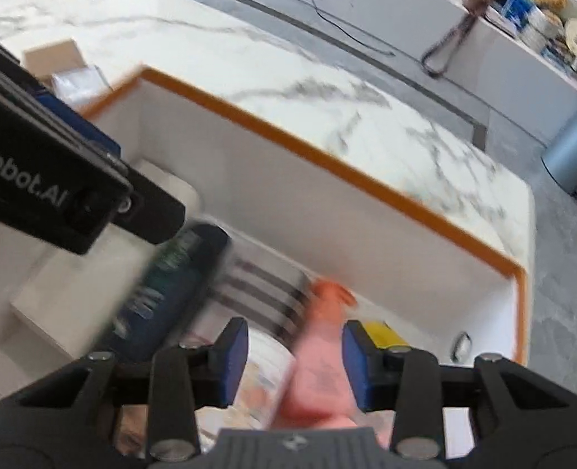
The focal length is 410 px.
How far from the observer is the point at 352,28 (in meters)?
1.580

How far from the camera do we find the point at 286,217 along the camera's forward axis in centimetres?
30.7

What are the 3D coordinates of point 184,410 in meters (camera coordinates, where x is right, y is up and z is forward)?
(-0.019, -0.032, 0.071)

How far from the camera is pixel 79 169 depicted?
0.235 ft

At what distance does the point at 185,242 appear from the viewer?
11.26 inches

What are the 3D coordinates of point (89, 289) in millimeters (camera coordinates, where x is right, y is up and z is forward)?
(-128, -35, 248)

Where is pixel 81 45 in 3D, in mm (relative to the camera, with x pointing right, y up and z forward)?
(-254, 230, 432)

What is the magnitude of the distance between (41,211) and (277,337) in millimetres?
225

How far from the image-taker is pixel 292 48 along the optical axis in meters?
0.549

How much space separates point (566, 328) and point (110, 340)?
116.1 centimetres

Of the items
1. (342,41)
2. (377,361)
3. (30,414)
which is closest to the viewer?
(30,414)

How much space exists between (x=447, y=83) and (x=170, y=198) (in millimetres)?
1670

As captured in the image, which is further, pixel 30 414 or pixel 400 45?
pixel 400 45

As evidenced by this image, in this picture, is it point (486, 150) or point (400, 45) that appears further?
point (400, 45)

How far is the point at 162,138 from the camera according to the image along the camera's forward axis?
293 mm

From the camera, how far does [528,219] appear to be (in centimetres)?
48.3

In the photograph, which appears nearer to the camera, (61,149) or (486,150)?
(61,149)

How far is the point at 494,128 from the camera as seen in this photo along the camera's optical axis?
145.6 cm

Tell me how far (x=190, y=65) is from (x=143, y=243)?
0.901 ft

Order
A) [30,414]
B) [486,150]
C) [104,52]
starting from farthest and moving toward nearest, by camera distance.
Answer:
[486,150] → [104,52] → [30,414]

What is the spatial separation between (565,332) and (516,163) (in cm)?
67.3

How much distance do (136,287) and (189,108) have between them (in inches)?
4.85

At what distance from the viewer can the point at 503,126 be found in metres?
1.493
